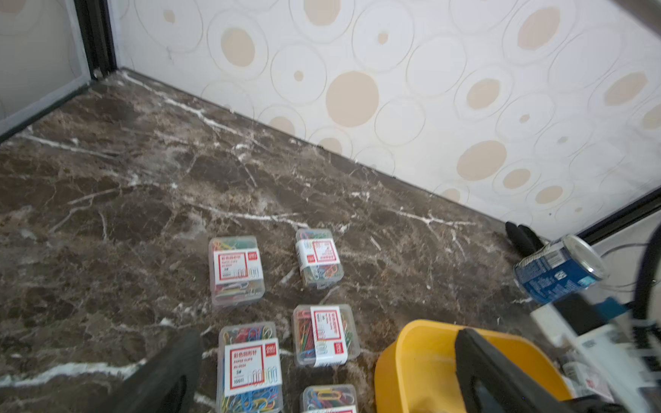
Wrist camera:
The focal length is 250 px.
quick check: point 123,79 or point 42,132 closer to cam? Point 42,132.
What's the depth of point 115,180 in this frame? Report lengths in cm. ~29.9 cm.
From this vantage point, how far off is point 33,83? Report lengths in cm. ~34.7 cm.
I want to know how far point 381,381 is from point 115,180. Report lengths in cm. ~36.7 cm.
